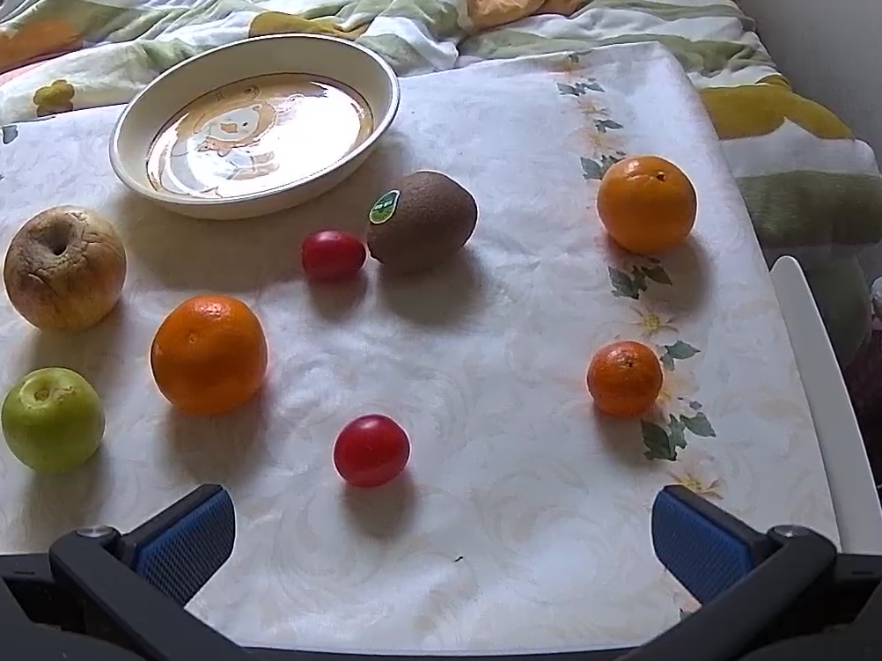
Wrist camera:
Q: What does the kiwi near (422,222) measure across?
A: approximately 5.9 centimetres
Q: How wide should I open the fingers to get around the tomato near (373,448)?
A: approximately 3.2 centimetres
Q: What is the direct line distance between the wrinkled brown apple near (65,265) and the cream plate near (255,126)?
A: approximately 18.4 centimetres
